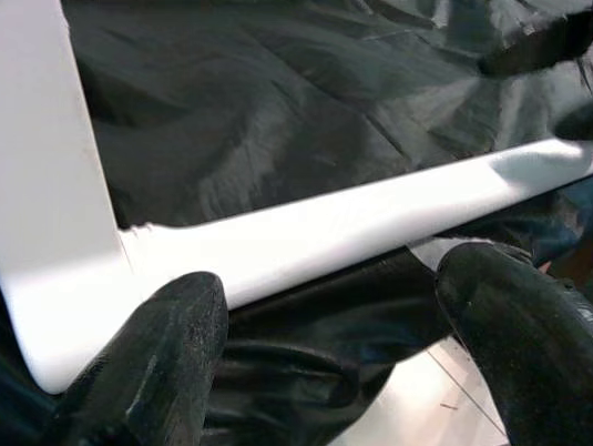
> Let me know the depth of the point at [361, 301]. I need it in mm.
It's roughly 271 millimetres from the lens.
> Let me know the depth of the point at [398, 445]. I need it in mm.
It's roughly 962 millimetres from the lens.
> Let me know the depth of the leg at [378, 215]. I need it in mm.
It's roughly 267 millimetres from the lens.
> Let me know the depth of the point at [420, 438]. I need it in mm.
It's roughly 978 millimetres from the lens.
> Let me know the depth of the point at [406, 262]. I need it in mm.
It's roughly 292 millimetres from the lens.
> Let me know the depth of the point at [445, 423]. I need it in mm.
It's roughly 1007 millimetres from the lens.
